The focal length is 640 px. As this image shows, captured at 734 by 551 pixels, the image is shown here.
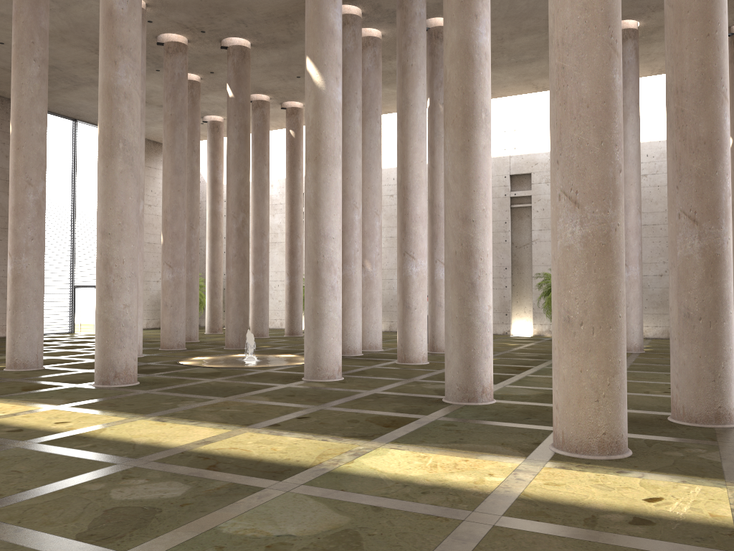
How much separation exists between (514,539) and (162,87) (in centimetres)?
2598

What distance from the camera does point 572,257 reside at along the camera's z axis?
22.9ft

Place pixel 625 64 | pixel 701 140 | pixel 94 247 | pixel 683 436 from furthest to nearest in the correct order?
pixel 94 247, pixel 625 64, pixel 701 140, pixel 683 436

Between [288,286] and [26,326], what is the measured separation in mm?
14057

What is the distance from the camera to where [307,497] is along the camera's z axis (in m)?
5.48

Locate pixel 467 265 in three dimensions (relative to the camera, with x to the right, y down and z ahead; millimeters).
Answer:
(1637, -169, 10331)

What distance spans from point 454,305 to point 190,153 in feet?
57.6

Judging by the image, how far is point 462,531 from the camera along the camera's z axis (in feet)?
15.4

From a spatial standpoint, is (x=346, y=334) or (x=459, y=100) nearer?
(x=459, y=100)

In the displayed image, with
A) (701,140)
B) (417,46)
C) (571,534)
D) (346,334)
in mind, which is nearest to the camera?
(571,534)

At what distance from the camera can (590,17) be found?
6982 mm

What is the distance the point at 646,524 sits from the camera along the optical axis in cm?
484

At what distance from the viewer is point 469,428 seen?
8366 millimetres

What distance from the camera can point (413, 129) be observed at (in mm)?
16619

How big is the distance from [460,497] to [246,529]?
73.3 inches

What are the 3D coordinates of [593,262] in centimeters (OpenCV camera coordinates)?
(245, -14, 689)

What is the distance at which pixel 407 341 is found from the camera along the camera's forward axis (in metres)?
16.5

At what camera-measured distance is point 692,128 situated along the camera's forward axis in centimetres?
868

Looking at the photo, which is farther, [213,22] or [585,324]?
[213,22]

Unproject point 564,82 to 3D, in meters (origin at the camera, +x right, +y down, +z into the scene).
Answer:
(2.21, -2.15, 7.11)

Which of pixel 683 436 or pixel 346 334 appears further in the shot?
pixel 346 334

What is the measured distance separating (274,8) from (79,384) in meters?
12.6

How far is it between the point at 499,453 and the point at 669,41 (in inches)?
248
